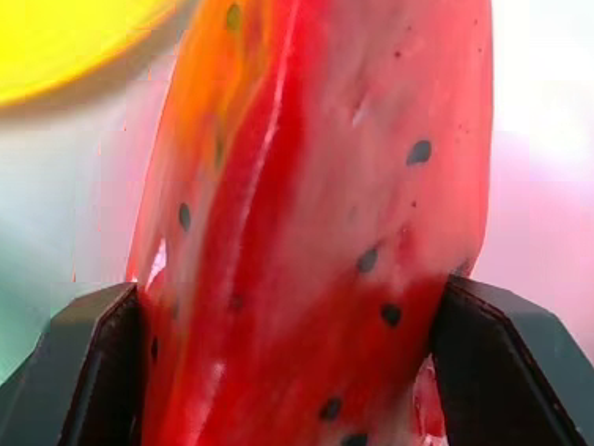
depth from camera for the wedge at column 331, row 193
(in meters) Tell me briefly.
Looking through the camera, the wedge at column 331, row 193 is about 0.069 meters away.

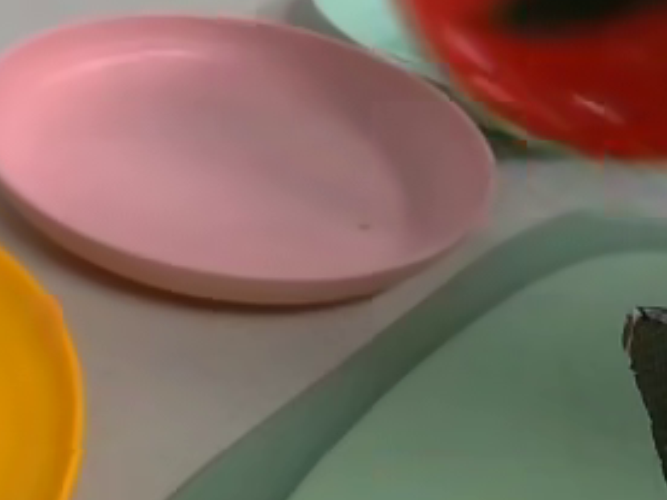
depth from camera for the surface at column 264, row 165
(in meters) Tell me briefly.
Looking through the camera, the surface at column 264, row 165 is about 0.363 meters away.

